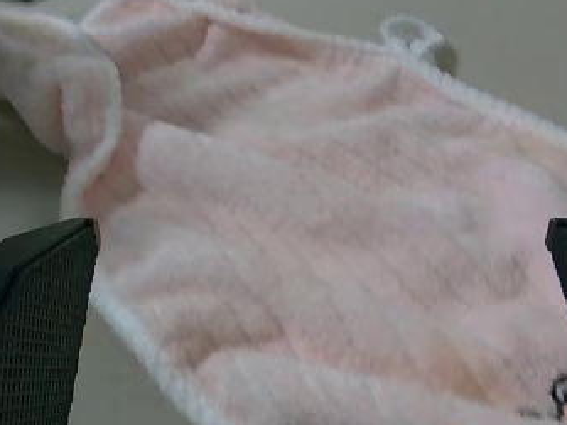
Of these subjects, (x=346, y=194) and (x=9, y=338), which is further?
(x=346, y=194)

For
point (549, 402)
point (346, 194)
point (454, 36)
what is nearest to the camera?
point (549, 402)

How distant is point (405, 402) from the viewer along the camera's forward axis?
20.3 centimetres

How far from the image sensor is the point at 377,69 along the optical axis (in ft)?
1.073

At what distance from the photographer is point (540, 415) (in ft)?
0.655

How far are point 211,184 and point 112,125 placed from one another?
0.051 meters

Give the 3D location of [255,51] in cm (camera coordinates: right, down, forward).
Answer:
(-1.5, -8.9, 36.2)

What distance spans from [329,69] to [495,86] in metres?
0.082

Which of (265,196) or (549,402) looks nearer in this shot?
(549,402)

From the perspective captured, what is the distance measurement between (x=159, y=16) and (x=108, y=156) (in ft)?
0.375

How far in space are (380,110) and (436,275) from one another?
0.102m

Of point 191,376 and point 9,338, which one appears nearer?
point 9,338

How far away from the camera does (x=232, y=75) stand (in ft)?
1.152

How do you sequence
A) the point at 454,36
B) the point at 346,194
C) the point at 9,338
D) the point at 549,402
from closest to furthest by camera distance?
the point at 9,338 → the point at 549,402 → the point at 346,194 → the point at 454,36

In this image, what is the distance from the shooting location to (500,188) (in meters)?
0.269

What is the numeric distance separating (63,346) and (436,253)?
0.182 m

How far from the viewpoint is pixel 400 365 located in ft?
0.703

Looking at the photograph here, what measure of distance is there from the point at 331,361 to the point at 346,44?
17.8 cm

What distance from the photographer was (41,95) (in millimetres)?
290

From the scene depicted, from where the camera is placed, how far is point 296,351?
0.222m

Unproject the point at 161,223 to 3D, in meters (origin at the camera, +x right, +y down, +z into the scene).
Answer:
(-0.051, 0.004, 0.276)

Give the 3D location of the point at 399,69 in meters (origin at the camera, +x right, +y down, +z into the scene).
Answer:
(0.056, -0.069, 0.322)

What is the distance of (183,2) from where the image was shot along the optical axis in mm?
393
